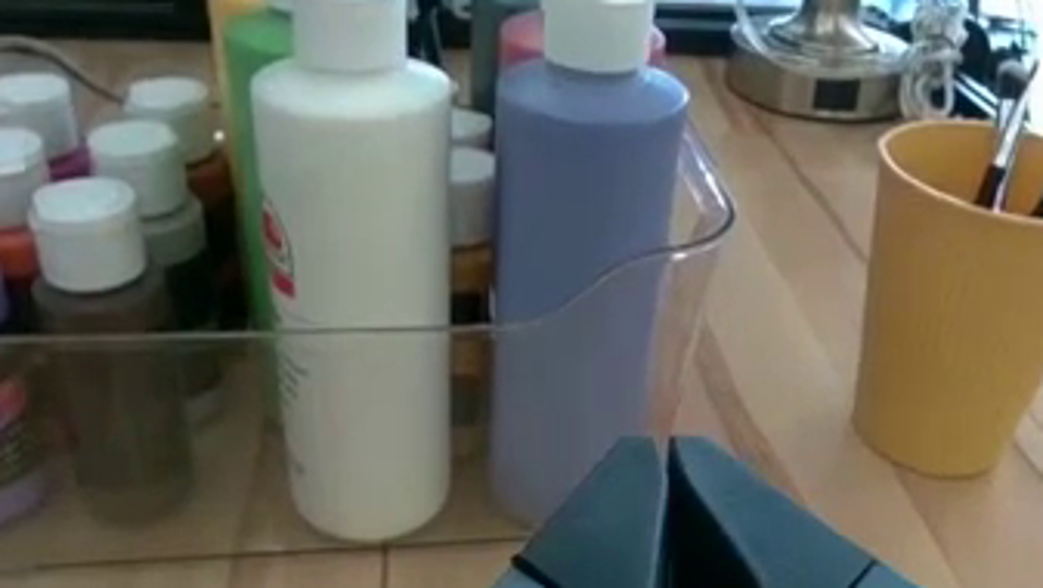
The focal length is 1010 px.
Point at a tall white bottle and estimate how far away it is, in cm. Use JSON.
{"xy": [351, 106], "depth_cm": 22.9}
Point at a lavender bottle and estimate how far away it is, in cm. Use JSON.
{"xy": [589, 109], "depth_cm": 24.2}
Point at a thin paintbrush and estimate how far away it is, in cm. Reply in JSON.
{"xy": [1010, 122], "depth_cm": 34.1}
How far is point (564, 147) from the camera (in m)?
0.243
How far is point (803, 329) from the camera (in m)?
0.429
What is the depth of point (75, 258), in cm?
25.6
